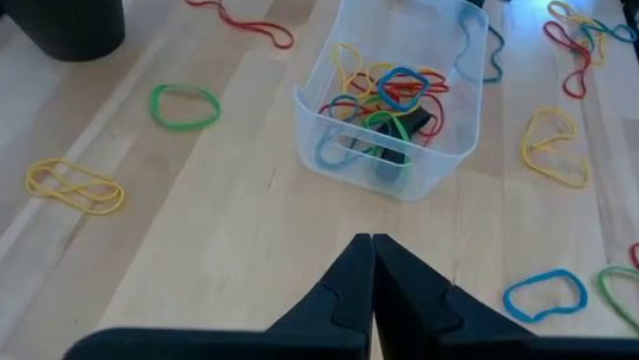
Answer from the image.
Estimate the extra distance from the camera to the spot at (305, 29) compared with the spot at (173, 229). ~14.6 centimetres
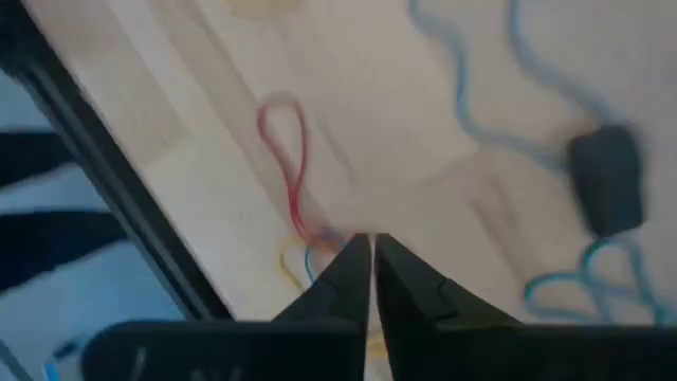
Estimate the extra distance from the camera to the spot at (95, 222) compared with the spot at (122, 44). ~3.8 centimetres
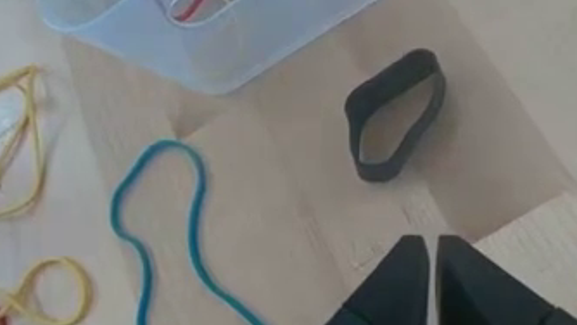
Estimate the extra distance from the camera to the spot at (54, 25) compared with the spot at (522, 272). ~3.1 centimetres
